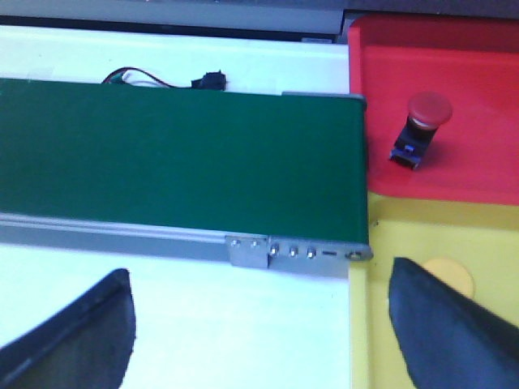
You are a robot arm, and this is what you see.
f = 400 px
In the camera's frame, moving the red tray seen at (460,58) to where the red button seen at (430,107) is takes 9.6 cm to the left, 8.6 cm down and 13.8 cm back.
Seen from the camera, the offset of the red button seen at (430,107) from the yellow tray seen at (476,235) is 5.0 cm to the left, 11.5 cm up and 1.7 cm back.
